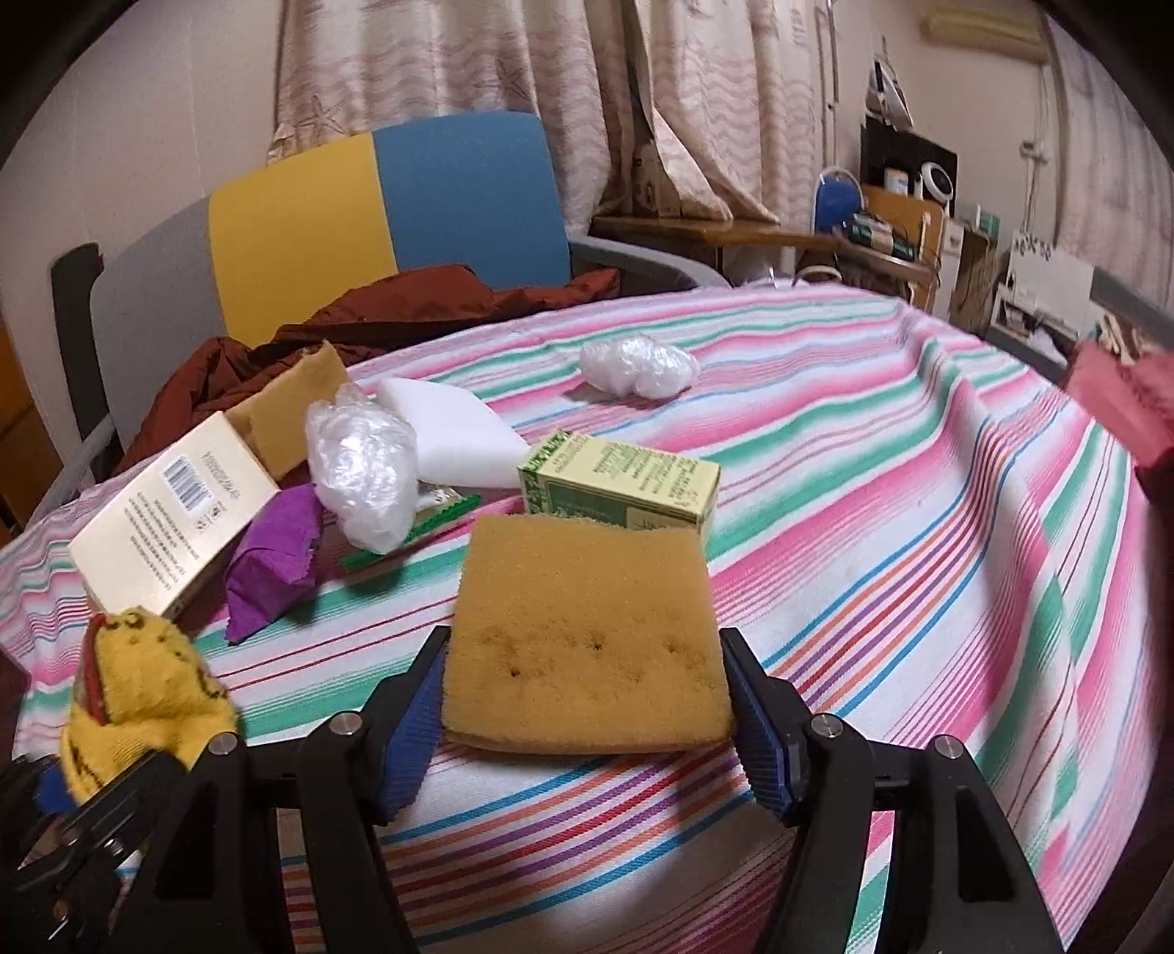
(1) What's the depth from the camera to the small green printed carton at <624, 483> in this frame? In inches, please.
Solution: 6.0 in
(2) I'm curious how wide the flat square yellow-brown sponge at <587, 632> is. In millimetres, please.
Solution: 63 mm
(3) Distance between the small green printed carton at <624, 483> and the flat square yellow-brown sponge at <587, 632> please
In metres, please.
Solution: 0.066 m
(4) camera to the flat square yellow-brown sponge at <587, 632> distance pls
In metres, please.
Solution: 0.101 m
